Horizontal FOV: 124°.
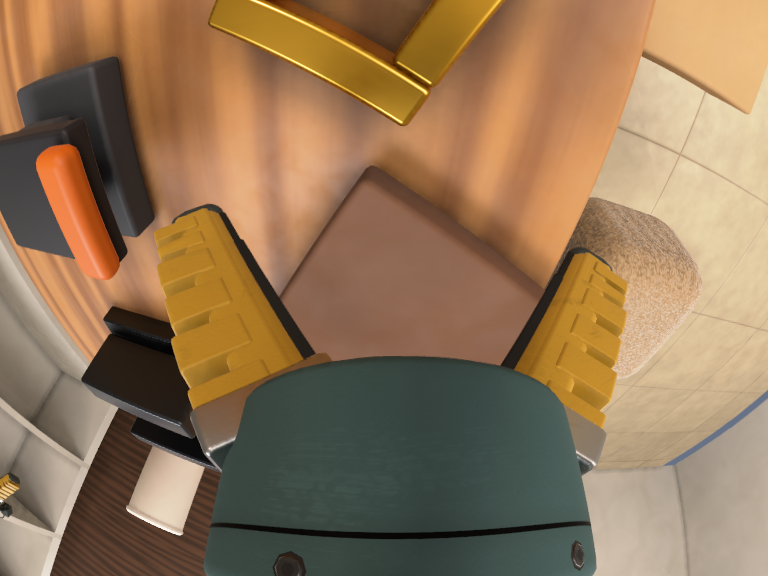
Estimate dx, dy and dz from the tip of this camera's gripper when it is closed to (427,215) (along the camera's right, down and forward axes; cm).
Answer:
(1.6, -2.5, 5.0)

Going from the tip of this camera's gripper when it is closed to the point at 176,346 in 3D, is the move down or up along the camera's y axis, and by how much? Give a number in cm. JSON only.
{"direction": "down", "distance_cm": 2.2}

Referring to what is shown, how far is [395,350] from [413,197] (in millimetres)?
110

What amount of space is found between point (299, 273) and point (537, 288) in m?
0.14

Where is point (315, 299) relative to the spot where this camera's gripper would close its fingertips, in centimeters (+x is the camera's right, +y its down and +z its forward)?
(-4.7, 1.7, 9.6)

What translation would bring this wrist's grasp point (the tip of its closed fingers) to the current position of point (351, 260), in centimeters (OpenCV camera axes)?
(-2.2, -0.5, 7.0)

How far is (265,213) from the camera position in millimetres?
201

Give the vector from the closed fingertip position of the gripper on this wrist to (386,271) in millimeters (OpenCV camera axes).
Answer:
(-4, 1, 71)

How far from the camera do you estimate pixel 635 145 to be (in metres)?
0.80

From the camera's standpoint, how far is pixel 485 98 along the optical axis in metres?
0.14

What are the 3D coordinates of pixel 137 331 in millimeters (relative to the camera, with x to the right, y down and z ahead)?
(-244, 43, 292)

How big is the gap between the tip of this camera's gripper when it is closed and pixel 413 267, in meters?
0.07

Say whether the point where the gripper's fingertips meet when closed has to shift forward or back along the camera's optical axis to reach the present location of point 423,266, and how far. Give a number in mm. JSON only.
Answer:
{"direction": "forward", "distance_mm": 65}

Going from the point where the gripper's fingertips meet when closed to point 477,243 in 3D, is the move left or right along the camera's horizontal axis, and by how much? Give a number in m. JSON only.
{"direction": "right", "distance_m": 0.044}

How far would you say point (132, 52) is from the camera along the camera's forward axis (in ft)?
0.43

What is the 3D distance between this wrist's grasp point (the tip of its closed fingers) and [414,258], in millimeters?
64

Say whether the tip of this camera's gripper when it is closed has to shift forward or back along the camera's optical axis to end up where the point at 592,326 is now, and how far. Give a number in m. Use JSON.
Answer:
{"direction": "back", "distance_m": 0.038}

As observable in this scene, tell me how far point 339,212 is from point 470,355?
12.9cm

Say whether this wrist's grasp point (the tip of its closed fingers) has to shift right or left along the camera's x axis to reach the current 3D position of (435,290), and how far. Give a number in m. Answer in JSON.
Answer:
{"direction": "right", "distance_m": 0.023}

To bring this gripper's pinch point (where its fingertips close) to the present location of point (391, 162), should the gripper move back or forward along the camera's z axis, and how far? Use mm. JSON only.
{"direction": "forward", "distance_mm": 50}
